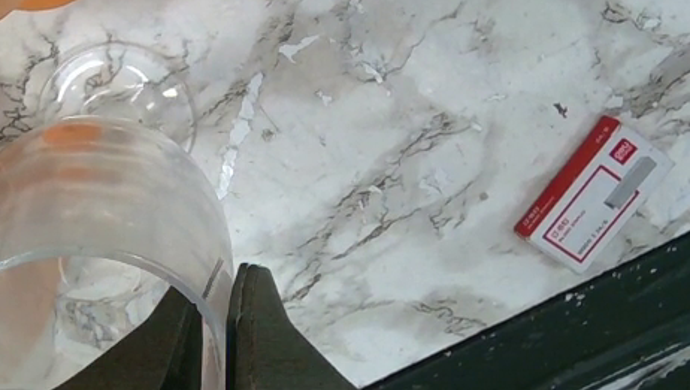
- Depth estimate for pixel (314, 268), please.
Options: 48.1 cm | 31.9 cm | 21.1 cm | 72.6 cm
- 31.9 cm
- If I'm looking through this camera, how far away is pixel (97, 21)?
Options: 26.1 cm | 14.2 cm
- 26.1 cm
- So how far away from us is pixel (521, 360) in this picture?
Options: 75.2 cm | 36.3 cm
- 36.3 cm
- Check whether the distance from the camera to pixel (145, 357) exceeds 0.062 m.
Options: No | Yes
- Yes
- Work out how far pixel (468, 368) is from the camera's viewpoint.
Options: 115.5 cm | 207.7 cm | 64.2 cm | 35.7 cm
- 35.7 cm
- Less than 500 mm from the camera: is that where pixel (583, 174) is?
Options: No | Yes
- Yes
